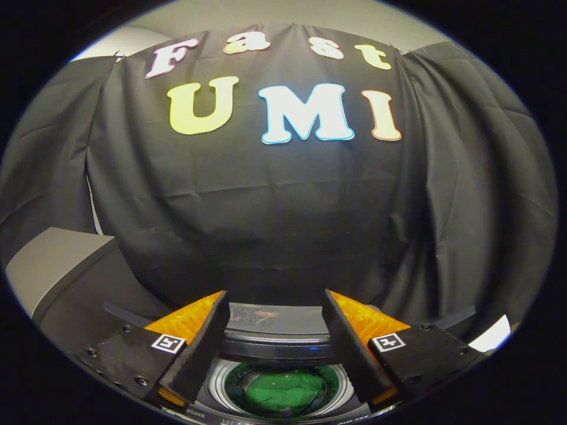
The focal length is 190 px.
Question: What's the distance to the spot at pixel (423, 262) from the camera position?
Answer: About 67.3 centimeters

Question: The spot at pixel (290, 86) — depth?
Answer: About 59.4 centimeters

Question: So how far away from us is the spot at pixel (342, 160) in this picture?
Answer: About 67.8 centimeters

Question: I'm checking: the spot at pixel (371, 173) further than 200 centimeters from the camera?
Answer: No

